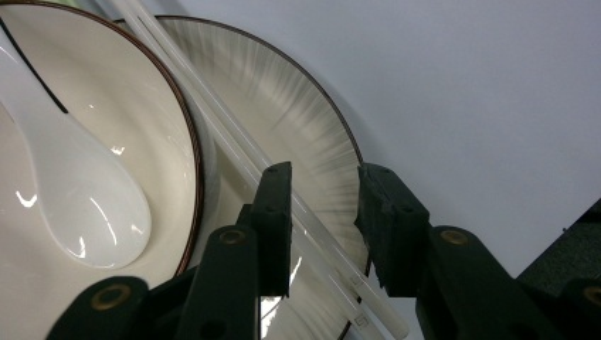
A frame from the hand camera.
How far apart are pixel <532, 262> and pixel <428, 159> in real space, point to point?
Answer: 8.0cm
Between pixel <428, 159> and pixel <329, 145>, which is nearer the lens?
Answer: pixel <329, 145>
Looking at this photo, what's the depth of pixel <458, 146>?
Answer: 16.2cm
